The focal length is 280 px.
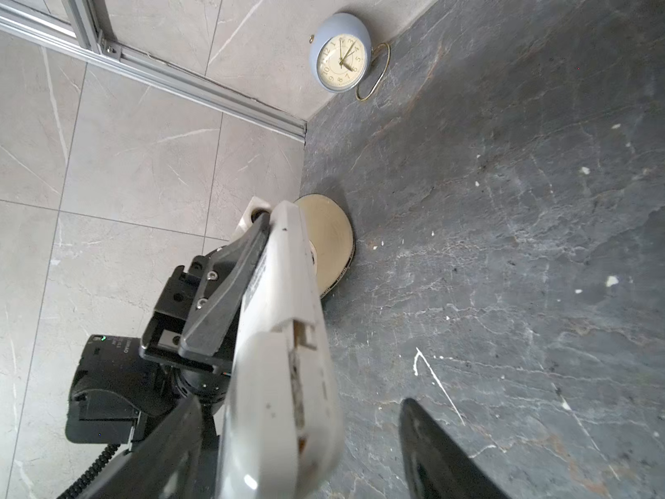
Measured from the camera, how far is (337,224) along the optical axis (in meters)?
0.436

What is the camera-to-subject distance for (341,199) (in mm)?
459

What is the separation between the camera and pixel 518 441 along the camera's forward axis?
0.703ft

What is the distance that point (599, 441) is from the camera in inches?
7.20

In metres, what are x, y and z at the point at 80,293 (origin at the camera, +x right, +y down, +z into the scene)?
(-0.460, 0.076, 0.459)

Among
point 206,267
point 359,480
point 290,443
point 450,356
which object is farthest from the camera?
point 359,480

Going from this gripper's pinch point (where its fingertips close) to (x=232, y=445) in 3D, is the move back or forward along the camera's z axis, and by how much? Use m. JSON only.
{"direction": "back", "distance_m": 0.029}

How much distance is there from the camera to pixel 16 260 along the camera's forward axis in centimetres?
41.2

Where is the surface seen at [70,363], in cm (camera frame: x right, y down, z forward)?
(-47.1, 19.2, 44.9)

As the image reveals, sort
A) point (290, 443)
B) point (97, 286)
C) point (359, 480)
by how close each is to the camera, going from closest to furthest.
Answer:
1. point (290, 443)
2. point (359, 480)
3. point (97, 286)

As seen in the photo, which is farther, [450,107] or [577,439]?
[450,107]

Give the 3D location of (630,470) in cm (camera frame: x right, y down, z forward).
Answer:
(16.1, 11.2, 17.2)

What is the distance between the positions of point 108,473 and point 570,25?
484 millimetres

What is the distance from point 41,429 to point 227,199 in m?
0.510

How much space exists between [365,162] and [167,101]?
44.2 cm

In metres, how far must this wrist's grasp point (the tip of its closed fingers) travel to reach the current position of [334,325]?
0.337

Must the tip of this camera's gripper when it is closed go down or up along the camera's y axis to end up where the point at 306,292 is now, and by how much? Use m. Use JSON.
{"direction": "up", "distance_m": 0.037}

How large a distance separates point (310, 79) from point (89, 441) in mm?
582

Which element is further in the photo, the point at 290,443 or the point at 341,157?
the point at 341,157

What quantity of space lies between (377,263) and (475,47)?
0.230 metres

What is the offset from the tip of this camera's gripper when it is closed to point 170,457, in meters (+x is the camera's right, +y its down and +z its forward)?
(-0.030, 0.000, -0.026)

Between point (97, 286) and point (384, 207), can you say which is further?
point (97, 286)

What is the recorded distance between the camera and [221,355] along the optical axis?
158mm

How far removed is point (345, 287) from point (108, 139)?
51.4 cm

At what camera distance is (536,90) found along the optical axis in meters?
0.241

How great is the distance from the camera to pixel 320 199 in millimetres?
448

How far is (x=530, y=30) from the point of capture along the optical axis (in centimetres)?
25.2
